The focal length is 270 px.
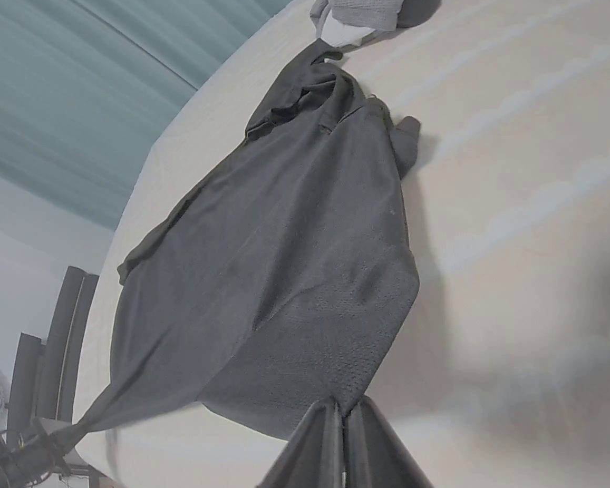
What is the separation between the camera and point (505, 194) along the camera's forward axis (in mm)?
126

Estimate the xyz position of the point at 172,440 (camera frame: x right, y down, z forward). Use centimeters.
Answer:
(-14.4, 20.1, 23.2)

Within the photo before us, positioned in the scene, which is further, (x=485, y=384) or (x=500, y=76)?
(x=500, y=76)

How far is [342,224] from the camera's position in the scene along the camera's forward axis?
175 millimetres

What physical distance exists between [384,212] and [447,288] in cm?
5.5

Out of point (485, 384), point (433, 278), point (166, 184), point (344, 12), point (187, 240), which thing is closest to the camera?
point (485, 384)

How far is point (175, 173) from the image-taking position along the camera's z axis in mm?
628

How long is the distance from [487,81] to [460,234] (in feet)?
0.431

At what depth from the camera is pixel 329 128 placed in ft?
0.758

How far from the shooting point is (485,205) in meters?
0.132

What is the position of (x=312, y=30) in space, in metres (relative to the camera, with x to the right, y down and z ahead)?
(0.006, -0.424, 0.464)

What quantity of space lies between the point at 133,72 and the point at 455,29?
1756 mm

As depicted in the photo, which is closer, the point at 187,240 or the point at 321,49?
the point at 321,49

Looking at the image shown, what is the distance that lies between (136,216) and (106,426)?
617 mm

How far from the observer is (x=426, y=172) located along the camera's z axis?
0.548 ft

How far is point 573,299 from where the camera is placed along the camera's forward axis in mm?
85

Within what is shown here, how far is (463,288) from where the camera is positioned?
123 mm

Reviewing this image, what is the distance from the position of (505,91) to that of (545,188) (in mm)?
88

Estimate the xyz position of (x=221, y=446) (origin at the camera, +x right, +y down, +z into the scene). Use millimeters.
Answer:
(-72, 162, 186)

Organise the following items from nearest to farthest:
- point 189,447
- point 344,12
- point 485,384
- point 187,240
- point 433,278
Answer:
point 485,384, point 433,278, point 189,447, point 344,12, point 187,240

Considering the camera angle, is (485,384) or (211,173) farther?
(211,173)

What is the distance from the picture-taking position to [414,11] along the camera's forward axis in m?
0.241

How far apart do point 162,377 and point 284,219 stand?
22.8 cm
